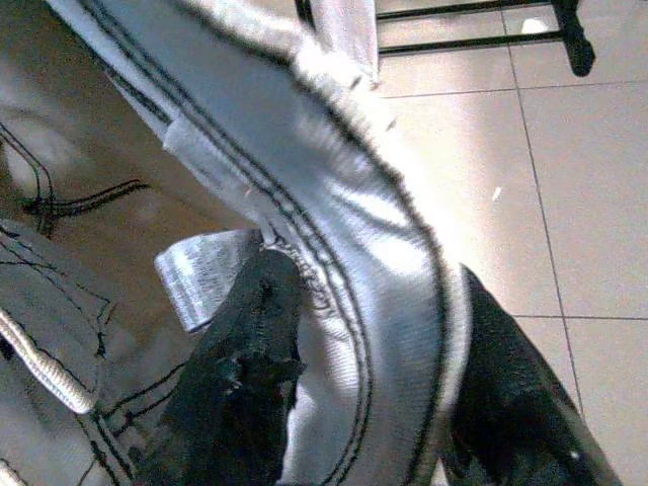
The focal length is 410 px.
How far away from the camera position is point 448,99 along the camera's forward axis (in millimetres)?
921

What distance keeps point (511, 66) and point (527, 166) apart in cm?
26.8

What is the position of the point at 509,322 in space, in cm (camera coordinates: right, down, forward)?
(2.9, 1.3, 6.3)

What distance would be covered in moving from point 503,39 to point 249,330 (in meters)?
1.104

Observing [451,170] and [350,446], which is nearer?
[350,446]

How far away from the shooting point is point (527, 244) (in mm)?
761

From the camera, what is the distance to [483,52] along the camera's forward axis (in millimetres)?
958

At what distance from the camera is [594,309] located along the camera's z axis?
0.693 meters

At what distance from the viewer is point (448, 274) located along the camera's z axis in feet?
0.201

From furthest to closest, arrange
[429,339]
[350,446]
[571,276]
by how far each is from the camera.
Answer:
[571,276] > [350,446] > [429,339]

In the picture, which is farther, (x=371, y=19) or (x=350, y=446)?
(x=371, y=19)

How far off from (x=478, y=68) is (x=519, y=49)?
105mm

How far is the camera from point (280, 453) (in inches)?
2.45

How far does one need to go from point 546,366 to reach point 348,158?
4.3cm

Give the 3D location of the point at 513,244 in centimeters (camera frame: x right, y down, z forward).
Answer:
(35.5, 1.0, 76.5)

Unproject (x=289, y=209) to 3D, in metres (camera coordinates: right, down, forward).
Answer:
(-0.007, -0.006, 0.081)

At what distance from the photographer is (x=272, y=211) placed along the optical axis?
0.285 ft

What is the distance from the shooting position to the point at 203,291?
10.8 cm

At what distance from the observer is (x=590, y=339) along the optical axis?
674mm

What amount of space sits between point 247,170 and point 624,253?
2.775 feet

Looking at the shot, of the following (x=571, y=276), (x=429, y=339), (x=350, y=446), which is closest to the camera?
(x=429, y=339)

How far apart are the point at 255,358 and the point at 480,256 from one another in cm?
76.6

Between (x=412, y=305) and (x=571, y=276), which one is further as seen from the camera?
(x=571, y=276)
